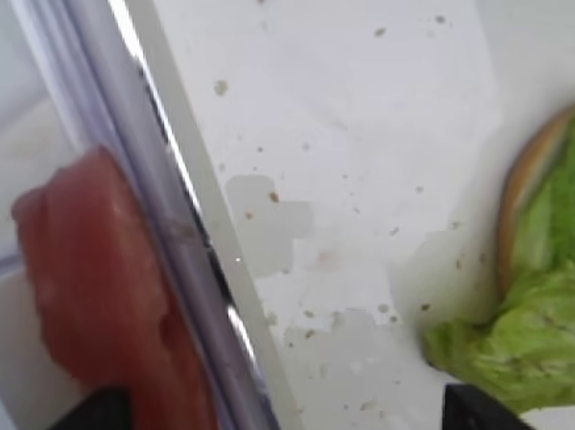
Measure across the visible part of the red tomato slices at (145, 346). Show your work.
True size ≈ 2.5 cm
Opposite edges: (71, 376), (188, 329)
Apparent size = sqrt((188 - 71)^2 + (376 - 329)^2) = 126 px
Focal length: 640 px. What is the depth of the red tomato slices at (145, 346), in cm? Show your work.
Depth = focal length * true size / apparent size = 640 * 2.5 / 126 = 12.7 cm
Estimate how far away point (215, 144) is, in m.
0.177
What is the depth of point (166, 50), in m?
0.168
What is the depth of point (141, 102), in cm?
17.1
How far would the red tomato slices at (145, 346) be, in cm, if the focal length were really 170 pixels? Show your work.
Depth = focal length * true size / apparent size = 170 * 2.5 / 126 = 3.4 cm
